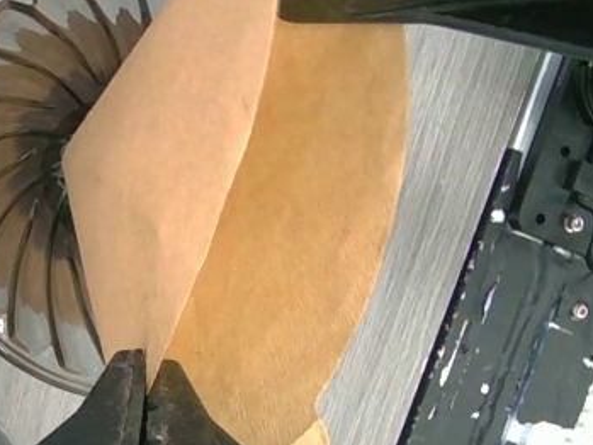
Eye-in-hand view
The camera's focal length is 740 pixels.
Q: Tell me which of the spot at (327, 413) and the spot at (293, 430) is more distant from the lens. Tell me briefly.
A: The spot at (327, 413), by depth.
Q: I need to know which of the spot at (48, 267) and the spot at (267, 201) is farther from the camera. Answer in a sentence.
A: The spot at (48, 267) is deeper.
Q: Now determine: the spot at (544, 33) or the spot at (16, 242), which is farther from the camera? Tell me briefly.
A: Farther: the spot at (16, 242)
